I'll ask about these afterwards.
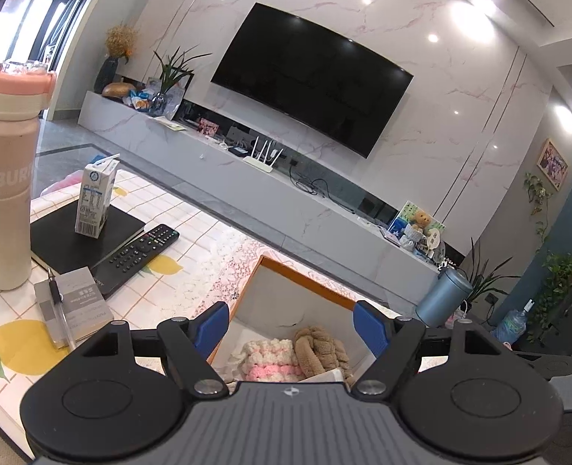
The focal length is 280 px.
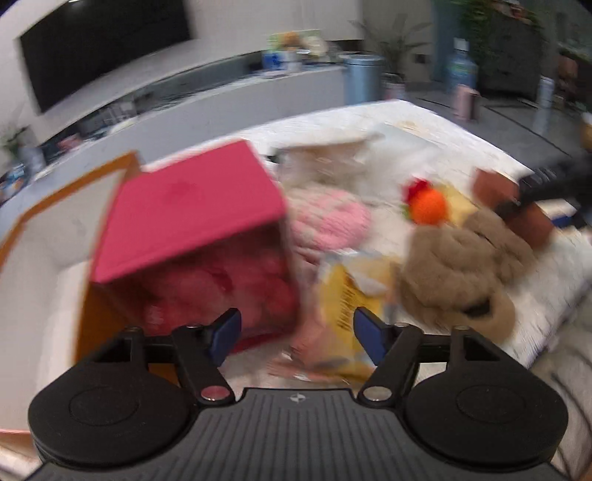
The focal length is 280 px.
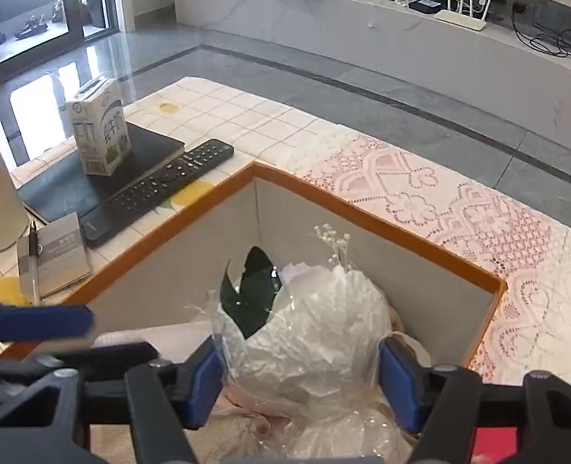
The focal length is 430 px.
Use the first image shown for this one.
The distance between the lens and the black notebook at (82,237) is 32 centimeters.
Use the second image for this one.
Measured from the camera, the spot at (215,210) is 14 centimeters away.
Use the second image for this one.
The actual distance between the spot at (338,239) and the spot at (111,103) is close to 190 centimeters.
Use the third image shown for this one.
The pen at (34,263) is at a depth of 37 centimeters.
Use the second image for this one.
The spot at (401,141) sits 32 centimeters from the camera.
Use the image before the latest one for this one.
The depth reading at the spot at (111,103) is 132 centimeters.
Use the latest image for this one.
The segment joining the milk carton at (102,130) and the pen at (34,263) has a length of 17 centimeters.
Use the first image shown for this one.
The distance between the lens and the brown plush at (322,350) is 30 centimeters.
